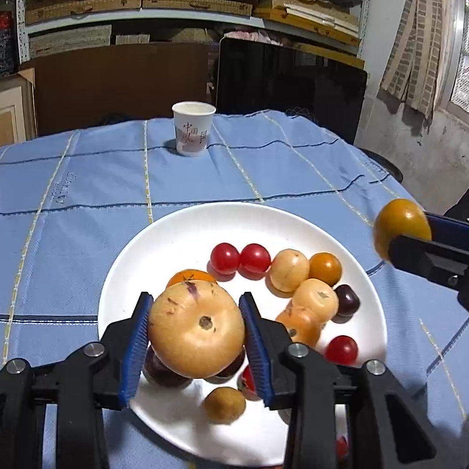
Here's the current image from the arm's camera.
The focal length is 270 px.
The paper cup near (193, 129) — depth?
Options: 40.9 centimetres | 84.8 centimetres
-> 40.9 centimetres
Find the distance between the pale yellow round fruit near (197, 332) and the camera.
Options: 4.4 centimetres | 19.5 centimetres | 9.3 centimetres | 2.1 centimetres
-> 9.3 centimetres
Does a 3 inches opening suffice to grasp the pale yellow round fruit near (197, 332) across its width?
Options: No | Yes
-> Yes
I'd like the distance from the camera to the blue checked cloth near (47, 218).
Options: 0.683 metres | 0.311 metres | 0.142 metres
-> 0.311 metres
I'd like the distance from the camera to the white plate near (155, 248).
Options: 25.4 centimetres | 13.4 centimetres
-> 25.4 centimetres
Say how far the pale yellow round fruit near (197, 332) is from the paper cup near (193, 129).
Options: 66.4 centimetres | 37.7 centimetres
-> 37.7 centimetres
